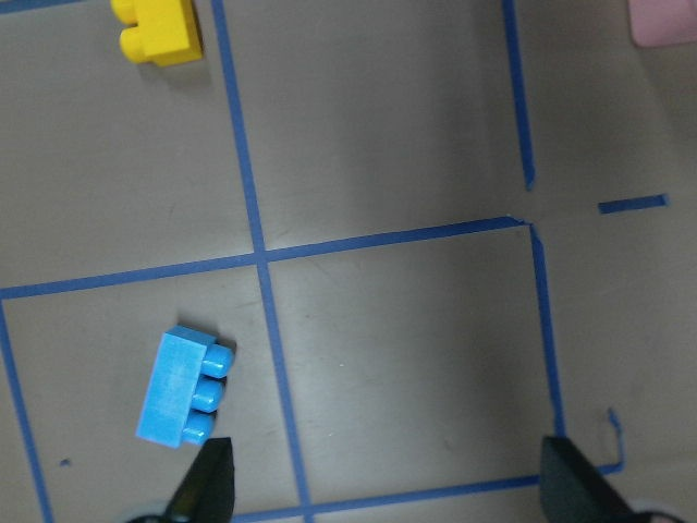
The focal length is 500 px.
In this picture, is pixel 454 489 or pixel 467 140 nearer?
pixel 467 140

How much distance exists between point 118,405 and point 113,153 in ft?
0.735

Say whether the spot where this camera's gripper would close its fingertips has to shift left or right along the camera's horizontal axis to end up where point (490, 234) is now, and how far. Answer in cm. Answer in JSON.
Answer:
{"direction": "right", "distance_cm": 10.8}

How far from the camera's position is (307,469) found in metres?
0.458

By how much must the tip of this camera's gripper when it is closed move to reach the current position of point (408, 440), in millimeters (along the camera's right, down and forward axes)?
(39, 102, 295)

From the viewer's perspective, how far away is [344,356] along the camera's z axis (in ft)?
1.469

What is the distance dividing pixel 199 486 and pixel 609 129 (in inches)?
17.06

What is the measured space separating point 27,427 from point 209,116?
326mm

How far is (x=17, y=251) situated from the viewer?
441mm

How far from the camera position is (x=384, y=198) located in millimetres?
434

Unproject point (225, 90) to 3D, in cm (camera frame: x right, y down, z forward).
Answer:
(-10.6, -14.6, 42.6)

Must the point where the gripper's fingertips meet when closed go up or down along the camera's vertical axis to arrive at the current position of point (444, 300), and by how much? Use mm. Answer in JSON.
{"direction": "up", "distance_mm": 25}

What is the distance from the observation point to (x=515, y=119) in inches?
16.80

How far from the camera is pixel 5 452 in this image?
1.506ft

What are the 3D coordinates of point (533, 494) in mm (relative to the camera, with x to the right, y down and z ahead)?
(166, 210, 460)

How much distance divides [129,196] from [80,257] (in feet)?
0.228

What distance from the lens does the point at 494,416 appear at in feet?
1.485

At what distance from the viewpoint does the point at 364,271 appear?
440 millimetres

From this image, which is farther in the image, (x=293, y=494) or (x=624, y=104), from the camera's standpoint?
(x=293, y=494)

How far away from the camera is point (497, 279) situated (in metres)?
0.440

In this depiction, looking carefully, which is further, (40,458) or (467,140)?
(40,458)

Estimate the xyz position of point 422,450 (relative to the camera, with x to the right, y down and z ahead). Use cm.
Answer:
(6.4, 16.9, 45.6)

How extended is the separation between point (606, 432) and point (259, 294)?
1.094ft

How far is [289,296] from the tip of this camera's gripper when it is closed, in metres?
0.292

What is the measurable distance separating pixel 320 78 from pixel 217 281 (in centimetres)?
19.5
